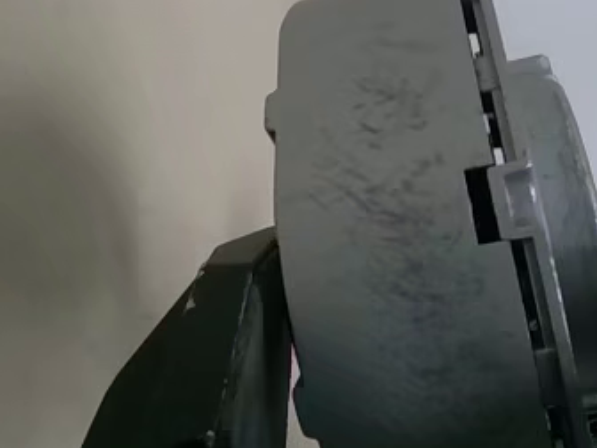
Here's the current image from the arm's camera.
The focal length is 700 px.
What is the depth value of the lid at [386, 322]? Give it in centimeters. 8.0 cm
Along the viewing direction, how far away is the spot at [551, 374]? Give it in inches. 3.0 in
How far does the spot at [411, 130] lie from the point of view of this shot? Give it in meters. 0.085 m
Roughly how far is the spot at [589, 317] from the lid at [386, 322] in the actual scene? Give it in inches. 1.0 in
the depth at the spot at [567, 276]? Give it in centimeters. 8.2 cm
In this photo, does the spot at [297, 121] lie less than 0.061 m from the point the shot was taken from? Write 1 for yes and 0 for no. 0
